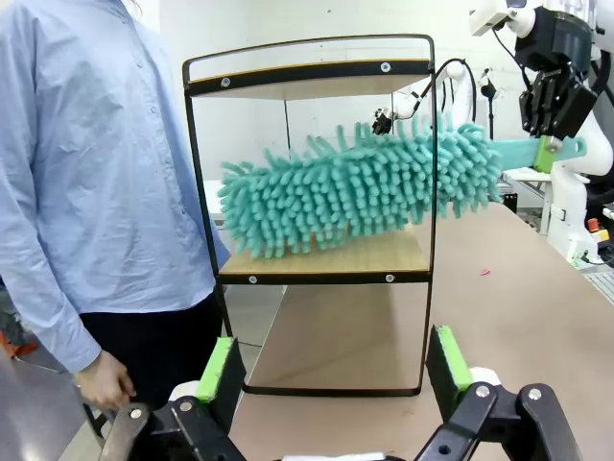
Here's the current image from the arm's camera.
Q1. how far point x=375, y=143 from point x=151, y=107
1. 18.6 centimeters
2. 27.1 centimeters
3. 39.3 centimeters
A1. 3. 39.3 centimeters

Q2. Tell me how far into the scene point x=191, y=314 sits, measured from the camera.
1. 58.1 centimeters
2. 117.4 centimeters
A2. 1. 58.1 centimeters

Q3. Could you estimate how much farther point x=414, y=107 is from the camera than point x=47, y=59?
1. 148.0 centimeters
2. 90.6 centimeters
A3. 1. 148.0 centimeters

